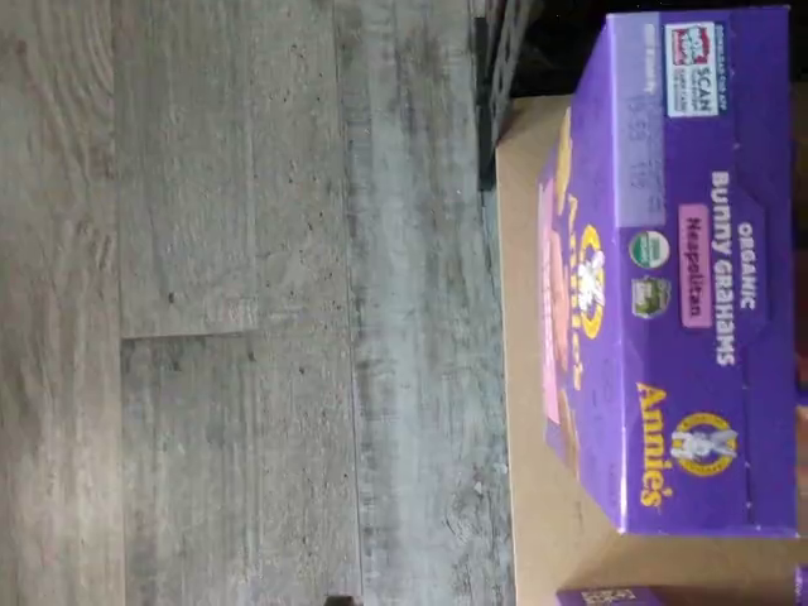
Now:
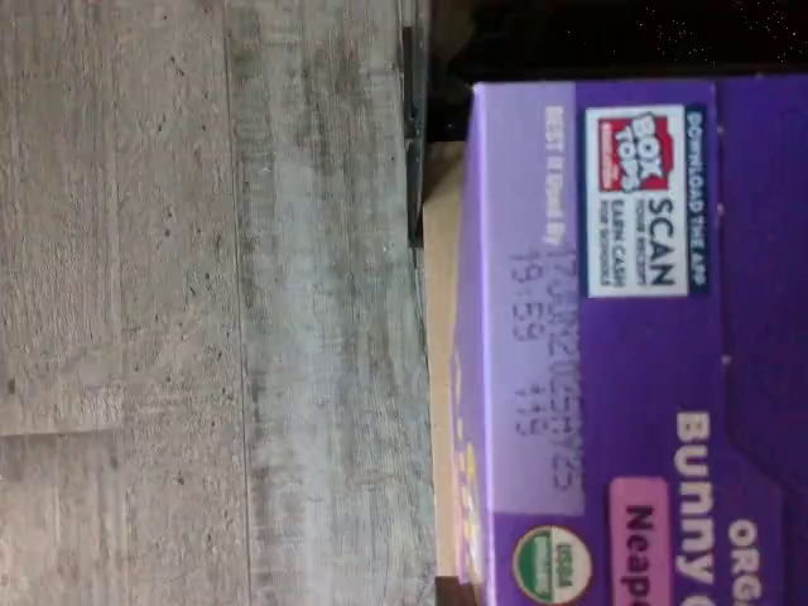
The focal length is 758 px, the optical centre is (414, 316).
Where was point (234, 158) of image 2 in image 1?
[341, 122]
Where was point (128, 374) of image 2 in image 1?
[261, 289]
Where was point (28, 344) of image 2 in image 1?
[184, 265]
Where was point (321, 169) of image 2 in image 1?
[409, 130]
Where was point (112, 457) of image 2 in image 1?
[249, 352]
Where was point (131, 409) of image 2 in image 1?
[264, 316]
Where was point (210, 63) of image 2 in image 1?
[323, 49]
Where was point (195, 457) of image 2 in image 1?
[312, 353]
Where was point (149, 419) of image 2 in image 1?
[277, 324]
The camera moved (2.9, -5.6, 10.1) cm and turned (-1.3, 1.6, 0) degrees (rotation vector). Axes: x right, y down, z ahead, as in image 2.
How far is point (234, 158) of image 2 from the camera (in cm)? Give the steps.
Same point in image 1: (341, 122)
Lens distortion: small
With the camera's turn undone = (341, 122) rotated by (1.3, -1.6, 0) degrees = (319, 103)
Shift in x = 319 - 234 = 85 px
Pixels from centre = 319 - 414 = -95 px
Depth = (focal length * move right - pixels from centre * move ahead) / shift = (758 * 2.9 - (-95) * 10.1) / 85 = (2198.2 - (-959.5)) / 85 = 3157.7 / 85 = 37.1 cm
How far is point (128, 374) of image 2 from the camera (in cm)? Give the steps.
Same point in image 1: (261, 289)
Lens distortion: small
With the camera's turn undone = (261, 289) rotated by (1.3, -1.6, 0) degrees = (239, 272)
Shift in x = 239 - 128 = 111 px
Pixels from centre = 239 - 414 = -175 px
Depth = (focal length * move right - pixels from centre * move ahead) / shift = (758 * 2.9 - (-175) * 10.1) / 111 = (2198.2 - (-1767.5)) / 111 = 3965.7 / 111 = 35.7 cm
